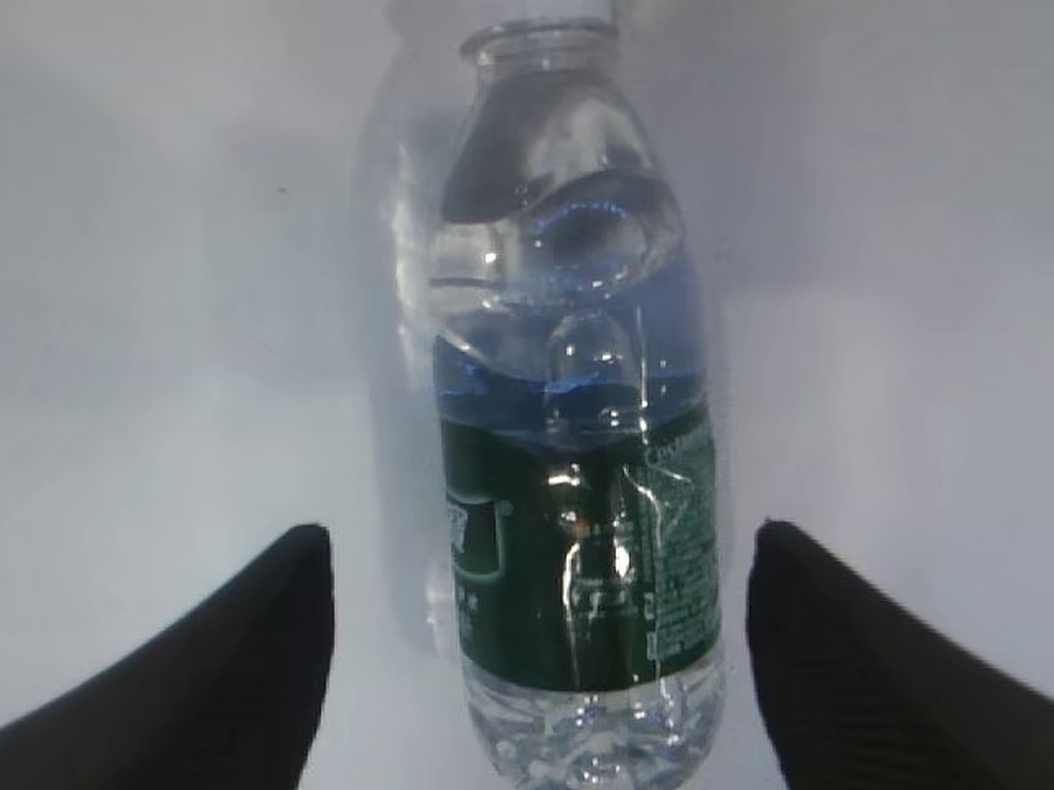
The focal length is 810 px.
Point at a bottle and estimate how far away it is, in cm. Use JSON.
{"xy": [568, 369], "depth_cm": 15.6}
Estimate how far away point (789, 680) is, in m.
0.10
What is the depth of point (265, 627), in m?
0.09
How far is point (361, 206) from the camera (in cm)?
20.2
